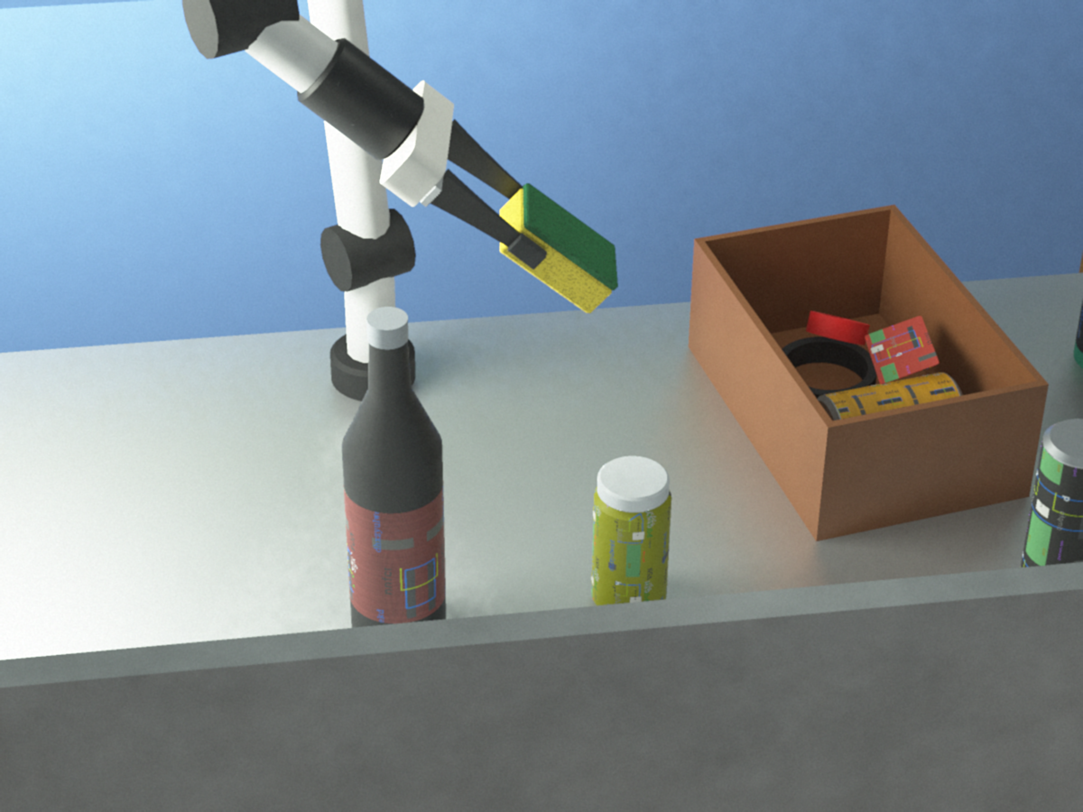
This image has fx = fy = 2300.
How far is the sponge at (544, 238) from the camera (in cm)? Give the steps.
Physical span ≈ 10.5 cm
Endpoints: (502, 208), (614, 289)
Span in pixels = √((614 − 502)² + (289 − 208)²) = 138 px
Distance from the camera = focal length × physical span / span in pixels = 2300 × 10.5 / 138 = 175.0 cm
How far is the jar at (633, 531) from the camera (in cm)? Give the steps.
Physical span ≈ 6.0 cm
Endpoints: (592, 530), (668, 532)
Span in pixels = √((668 − 592)² + (532 − 530)²) = 76 px
Distance from the camera = focal length × physical span / span in pixels = 2300 × 6.0 / 76 = 181.6 cm
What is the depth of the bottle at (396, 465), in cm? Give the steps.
Physical span ≈ 7.4 cm
Endpoints: (343, 468), (442, 463)
Span in pixels = √((442 − 343)² + (468 − 463)²) = 99 px
Distance from the camera = focal length × physical span / span in pixels = 2300 × 7.4 / 99 = 171.9 cm
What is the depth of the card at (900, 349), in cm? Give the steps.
Physical span ≈ 5.3 cm
Endpoints: (873, 360), (930, 339)
Span in pixels = √((930 − 873)² + (360 − 339)²) = 61 px
Distance from the camera = focal length × physical span / span in pixels = 2300 × 5.3 / 61 = 199.8 cm
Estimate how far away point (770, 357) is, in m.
1.959
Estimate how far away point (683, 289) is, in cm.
262.2
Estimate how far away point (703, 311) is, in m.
2.102
